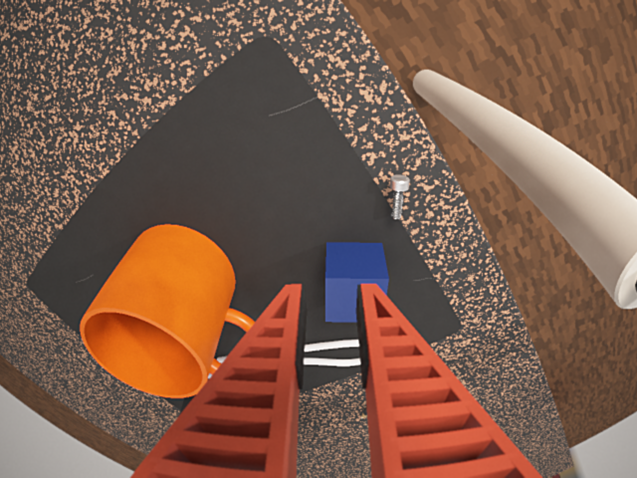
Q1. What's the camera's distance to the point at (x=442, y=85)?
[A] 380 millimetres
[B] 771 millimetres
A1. [B] 771 millimetres

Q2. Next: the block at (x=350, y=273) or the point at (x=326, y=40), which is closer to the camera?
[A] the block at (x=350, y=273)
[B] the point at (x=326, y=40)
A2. [B] the point at (x=326, y=40)

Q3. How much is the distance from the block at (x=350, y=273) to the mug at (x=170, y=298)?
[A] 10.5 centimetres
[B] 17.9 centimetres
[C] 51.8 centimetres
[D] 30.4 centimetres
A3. [A] 10.5 centimetres

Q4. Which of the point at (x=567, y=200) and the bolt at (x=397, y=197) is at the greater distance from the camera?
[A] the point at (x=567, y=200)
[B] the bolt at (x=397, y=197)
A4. [A] the point at (x=567, y=200)

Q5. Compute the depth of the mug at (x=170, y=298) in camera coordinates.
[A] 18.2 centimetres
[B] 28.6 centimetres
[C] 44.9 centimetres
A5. [A] 18.2 centimetres

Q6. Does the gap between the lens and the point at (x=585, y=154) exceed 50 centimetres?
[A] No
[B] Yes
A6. [B] Yes

